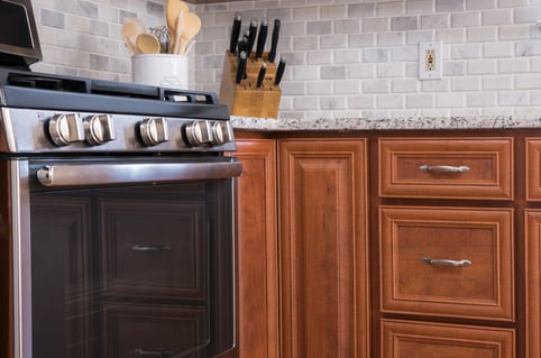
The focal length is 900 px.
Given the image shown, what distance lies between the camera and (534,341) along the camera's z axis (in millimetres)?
2164

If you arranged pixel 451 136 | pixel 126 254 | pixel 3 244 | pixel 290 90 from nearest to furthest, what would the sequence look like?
pixel 3 244 < pixel 126 254 < pixel 451 136 < pixel 290 90

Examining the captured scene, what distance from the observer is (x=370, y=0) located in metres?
2.97

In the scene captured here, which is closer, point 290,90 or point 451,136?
point 451,136

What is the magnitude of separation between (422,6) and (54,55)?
1.16 metres

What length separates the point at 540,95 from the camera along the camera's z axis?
2.73 metres

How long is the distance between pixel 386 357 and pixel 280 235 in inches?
17.2

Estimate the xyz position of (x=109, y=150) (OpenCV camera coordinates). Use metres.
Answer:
(-0.30, -0.05, 1.72)

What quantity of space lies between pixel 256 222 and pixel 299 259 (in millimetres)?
188

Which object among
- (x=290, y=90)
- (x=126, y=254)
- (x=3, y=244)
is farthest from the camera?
(x=290, y=90)

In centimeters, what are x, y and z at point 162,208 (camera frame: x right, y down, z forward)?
(-22, 6, 188)

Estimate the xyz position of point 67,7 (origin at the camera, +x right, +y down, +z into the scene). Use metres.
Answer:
(-0.58, -0.49, 2.63)

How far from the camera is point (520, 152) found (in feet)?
7.11

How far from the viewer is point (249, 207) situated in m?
2.32

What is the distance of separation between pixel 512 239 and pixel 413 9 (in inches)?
40.0

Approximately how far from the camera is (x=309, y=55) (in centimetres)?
306

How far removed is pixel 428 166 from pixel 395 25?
2.67 ft

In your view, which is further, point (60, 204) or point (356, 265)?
point (356, 265)

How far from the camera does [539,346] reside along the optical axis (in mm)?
2161

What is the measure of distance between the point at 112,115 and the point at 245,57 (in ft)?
3.43

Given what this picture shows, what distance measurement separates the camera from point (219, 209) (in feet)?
6.86

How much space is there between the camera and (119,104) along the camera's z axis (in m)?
1.75

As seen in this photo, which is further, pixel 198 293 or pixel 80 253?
pixel 198 293
